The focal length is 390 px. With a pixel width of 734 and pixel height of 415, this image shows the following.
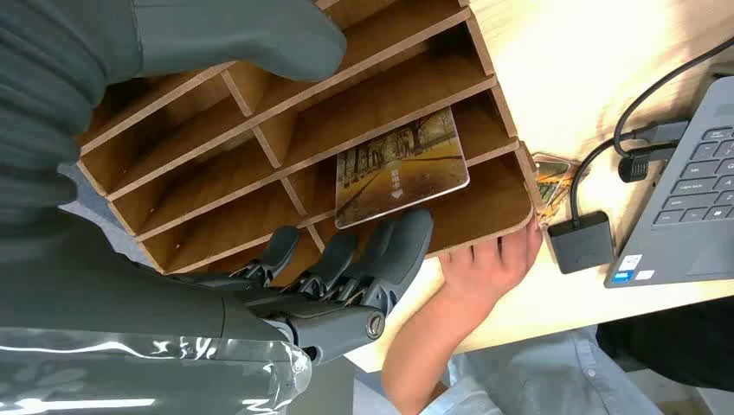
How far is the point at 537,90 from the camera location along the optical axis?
0.987 feet

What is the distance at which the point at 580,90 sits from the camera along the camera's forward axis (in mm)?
300

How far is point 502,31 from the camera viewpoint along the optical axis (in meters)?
0.273

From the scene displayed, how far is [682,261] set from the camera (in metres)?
0.415

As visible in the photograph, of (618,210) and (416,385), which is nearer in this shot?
(618,210)

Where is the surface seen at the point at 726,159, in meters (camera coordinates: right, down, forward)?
(0.303, -0.040, 0.324)

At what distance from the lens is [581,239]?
0.389 meters

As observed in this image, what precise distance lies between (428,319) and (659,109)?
301 millimetres

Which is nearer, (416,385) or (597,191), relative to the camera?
(597,191)

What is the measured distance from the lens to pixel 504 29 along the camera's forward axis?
0.272m

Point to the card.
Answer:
(400, 168)

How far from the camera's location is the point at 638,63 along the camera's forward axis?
0.285 metres

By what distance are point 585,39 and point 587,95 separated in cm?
4.6

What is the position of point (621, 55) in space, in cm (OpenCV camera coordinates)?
(18.6, -11.1, 28.2)

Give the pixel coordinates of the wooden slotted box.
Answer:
(259,129)

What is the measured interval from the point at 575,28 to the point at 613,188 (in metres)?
0.169

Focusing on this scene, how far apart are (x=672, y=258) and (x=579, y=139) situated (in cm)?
20.4

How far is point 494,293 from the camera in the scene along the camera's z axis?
1.282 feet

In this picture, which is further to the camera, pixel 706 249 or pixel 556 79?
pixel 706 249
